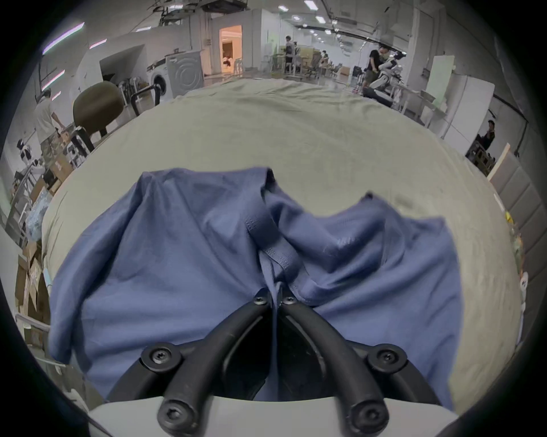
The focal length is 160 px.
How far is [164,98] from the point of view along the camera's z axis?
4.277 feet

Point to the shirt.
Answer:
[183, 255]
